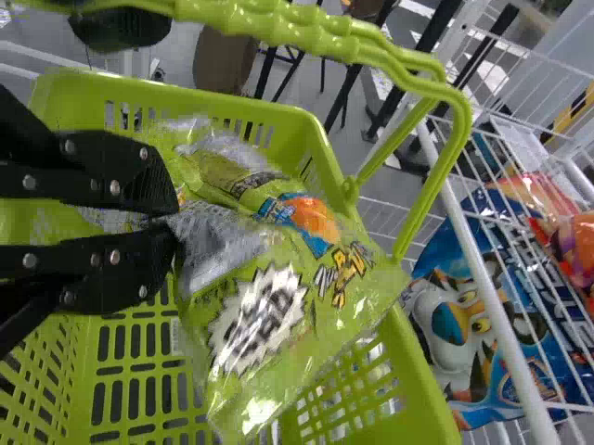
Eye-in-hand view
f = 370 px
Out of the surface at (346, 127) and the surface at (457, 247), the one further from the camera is the surface at (346, 127).
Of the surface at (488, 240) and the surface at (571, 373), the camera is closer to the surface at (571, 373).
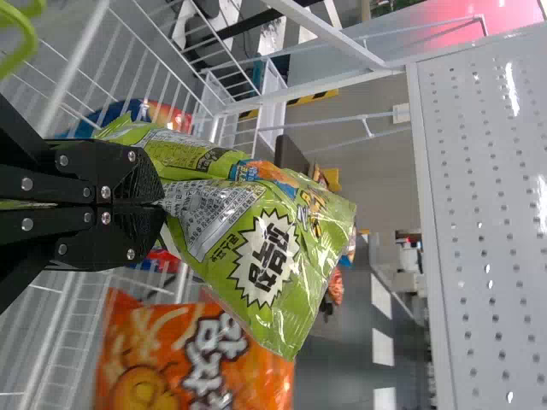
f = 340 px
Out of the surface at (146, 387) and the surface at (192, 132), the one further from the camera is the surface at (192, 132).
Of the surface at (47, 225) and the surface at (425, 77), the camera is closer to the surface at (47, 225).
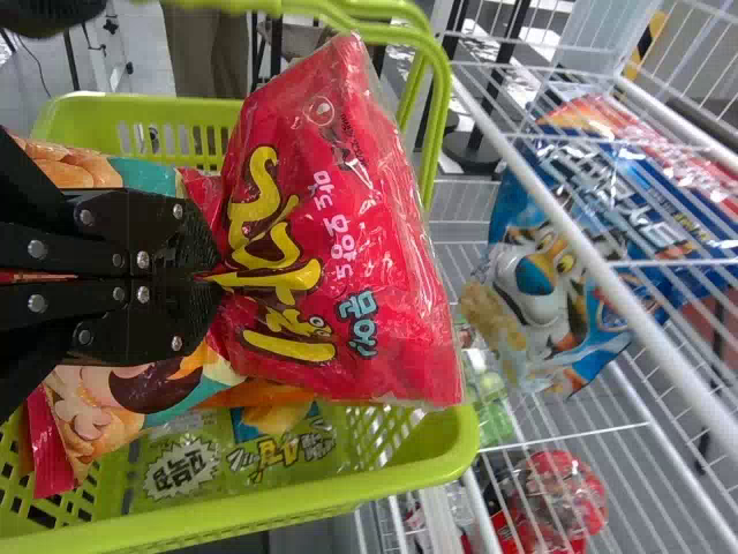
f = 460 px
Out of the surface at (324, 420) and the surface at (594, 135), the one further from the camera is the surface at (594, 135).
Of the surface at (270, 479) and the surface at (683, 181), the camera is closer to the surface at (270, 479).
